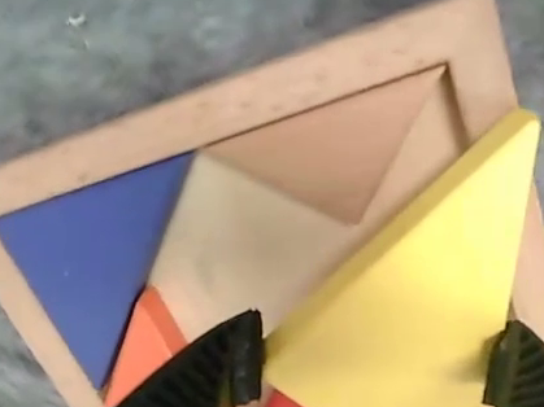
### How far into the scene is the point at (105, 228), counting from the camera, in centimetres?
Approximately 13.5 centimetres.

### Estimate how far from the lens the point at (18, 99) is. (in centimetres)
Approximately 13.1 centimetres.

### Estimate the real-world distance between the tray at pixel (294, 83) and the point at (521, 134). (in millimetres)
Approximately 44 millimetres.

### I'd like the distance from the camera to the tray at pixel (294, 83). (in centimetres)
Approximately 11.5 centimetres.

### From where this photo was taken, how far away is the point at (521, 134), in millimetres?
Approximately 104 millimetres.

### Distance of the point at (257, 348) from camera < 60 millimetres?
No.

